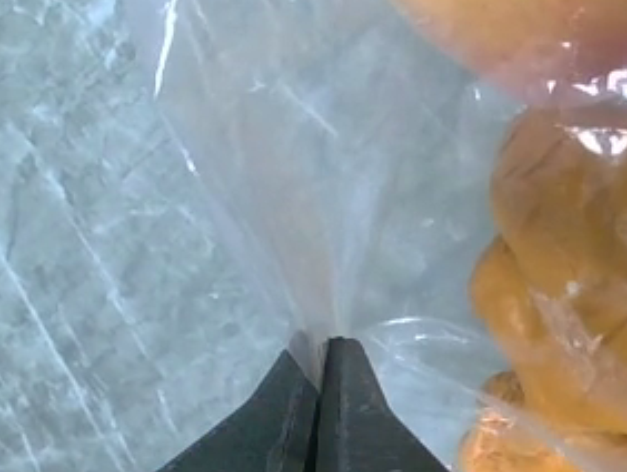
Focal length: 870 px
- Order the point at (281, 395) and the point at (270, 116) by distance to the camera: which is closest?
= point at (281, 395)
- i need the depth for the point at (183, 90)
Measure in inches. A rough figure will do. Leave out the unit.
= 9
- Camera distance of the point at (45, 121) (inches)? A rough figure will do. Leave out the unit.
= 10
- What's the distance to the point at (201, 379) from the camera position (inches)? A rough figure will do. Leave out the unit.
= 12
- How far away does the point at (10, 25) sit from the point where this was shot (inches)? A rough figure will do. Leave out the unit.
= 9
